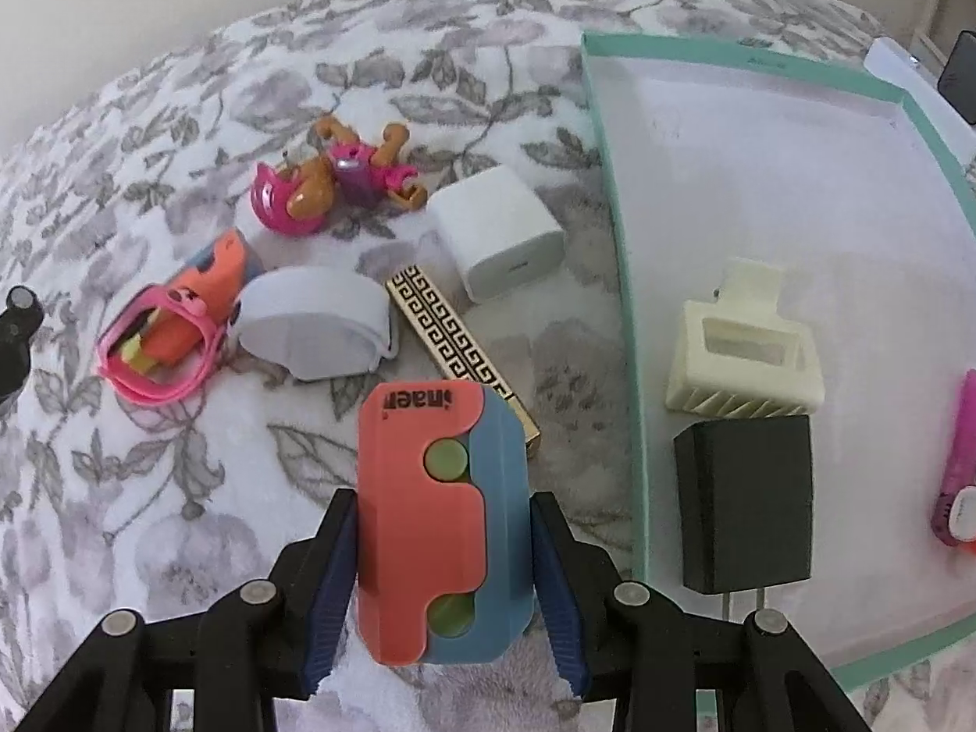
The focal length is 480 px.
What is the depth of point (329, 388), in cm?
19.2
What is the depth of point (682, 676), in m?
0.055
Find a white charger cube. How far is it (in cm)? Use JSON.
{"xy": [497, 232], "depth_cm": 17.0}
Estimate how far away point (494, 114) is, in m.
0.231
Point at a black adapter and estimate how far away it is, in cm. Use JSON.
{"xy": [743, 502], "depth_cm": 11.4}
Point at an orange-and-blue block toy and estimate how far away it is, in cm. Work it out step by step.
Location: (443, 521)
Edge pixels: (357, 525), (530, 519)
Span in the image = √((530 − 357)² + (525 − 519)²) = 173 px
Actual span ≈ 4.1 cm
Depth = focal length × actual span ÷ span in the image = 480 × 4.1 ÷ 173 = 11.4 cm
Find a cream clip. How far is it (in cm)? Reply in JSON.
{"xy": [743, 357], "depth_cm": 13.4}
